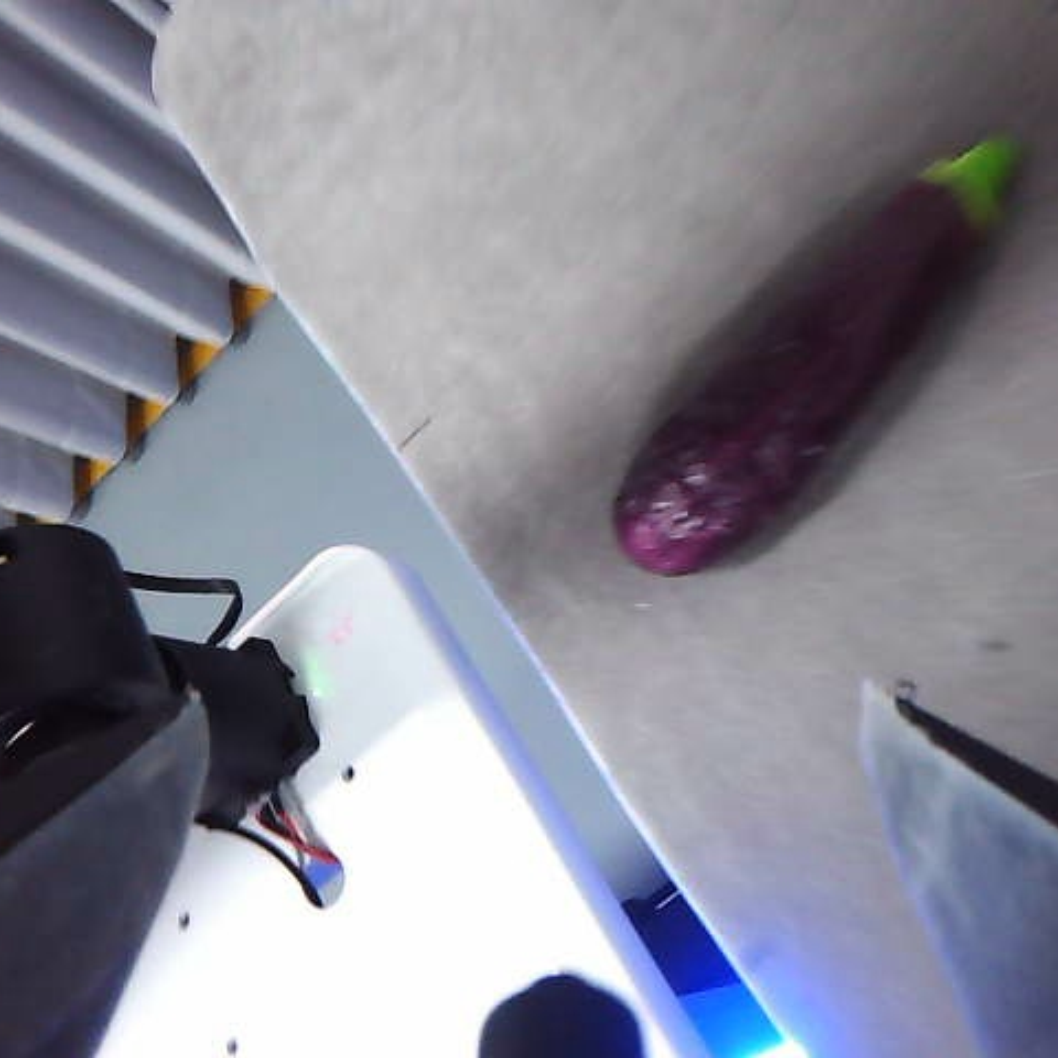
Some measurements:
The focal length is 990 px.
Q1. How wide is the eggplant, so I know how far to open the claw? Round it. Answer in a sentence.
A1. A gripper closing on the eggplant needs an opening of about 4 centimetres.

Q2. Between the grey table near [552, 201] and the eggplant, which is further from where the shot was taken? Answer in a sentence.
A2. Between the eggplant and the grey table, the greater distance from the camera belongs to the grey table.

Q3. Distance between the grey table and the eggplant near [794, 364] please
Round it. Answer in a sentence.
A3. A straight line from the grey table to the eggplant would be 14 centimetres long.

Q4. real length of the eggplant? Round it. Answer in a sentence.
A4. The maximum extent of the eggplant is roughly 16 centimetres.

